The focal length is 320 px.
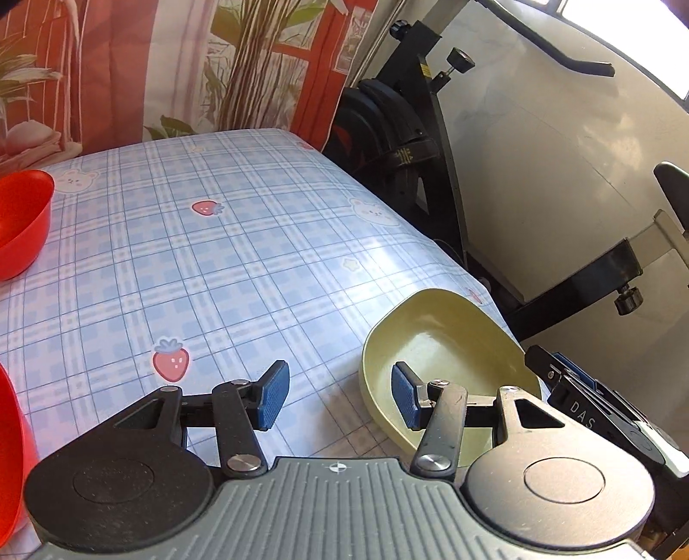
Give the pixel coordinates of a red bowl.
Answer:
[21,223]

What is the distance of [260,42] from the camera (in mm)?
403

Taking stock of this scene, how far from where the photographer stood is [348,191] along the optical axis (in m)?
0.380

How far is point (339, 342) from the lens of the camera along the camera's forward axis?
23.1cm

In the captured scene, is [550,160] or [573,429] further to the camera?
[550,160]

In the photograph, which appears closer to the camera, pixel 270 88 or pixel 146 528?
pixel 146 528

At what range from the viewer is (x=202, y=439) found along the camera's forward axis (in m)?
0.155

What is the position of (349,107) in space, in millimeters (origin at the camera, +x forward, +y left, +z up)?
(695, -27, 446)

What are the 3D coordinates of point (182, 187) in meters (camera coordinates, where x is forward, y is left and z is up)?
(0.290, 0.159, 0.105)

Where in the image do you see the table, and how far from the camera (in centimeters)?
(241,241), 26.5 centimeters

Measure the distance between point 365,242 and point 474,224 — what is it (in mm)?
669

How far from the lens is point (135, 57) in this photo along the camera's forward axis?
30.8 cm

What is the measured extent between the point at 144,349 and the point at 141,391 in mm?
29

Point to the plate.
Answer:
(447, 340)

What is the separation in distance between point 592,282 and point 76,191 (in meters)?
0.722

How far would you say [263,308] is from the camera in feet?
0.747

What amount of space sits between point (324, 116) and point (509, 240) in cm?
58.1

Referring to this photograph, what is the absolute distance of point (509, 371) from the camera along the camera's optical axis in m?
0.201

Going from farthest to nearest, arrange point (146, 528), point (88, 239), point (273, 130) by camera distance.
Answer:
1. point (273, 130)
2. point (88, 239)
3. point (146, 528)

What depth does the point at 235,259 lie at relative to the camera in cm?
25.1
